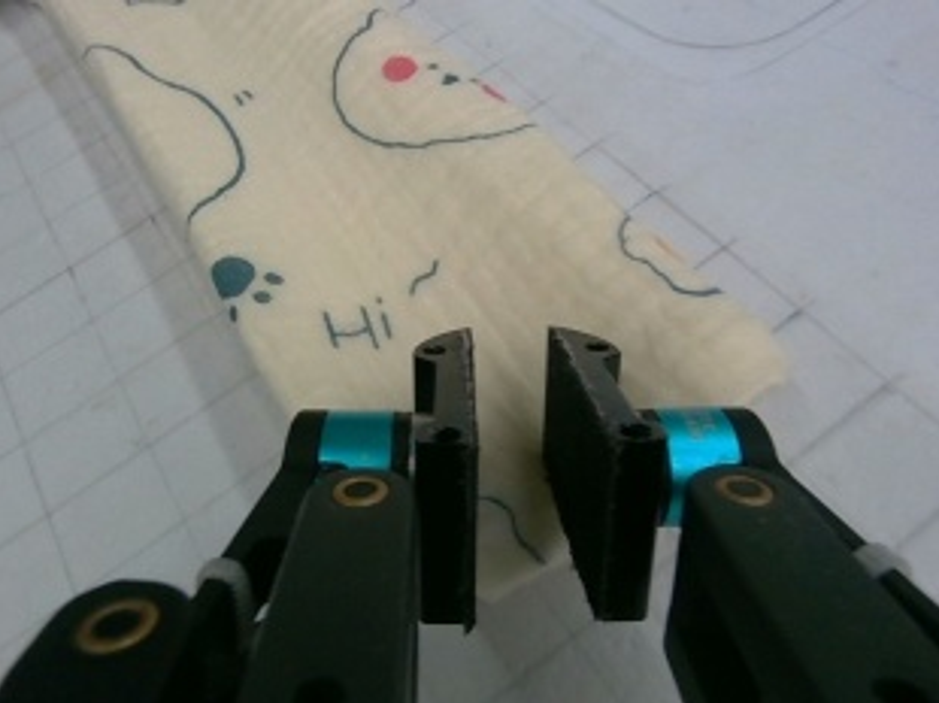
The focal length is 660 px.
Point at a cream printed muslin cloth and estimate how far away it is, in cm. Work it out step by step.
Pixel: (395, 219)
Opposite edges: (256, 354), (500, 97)
Size in the image = sqrt((500 - 256)^2 + (354 - 97)^2) = 354 px
True size ≈ 7.3 cm
Distance from the camera = focal length * true size / size in the image = 660 * 7.3 / 354 = 13.6 cm
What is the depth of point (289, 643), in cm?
4.7
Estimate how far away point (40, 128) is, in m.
0.191
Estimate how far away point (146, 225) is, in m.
0.165
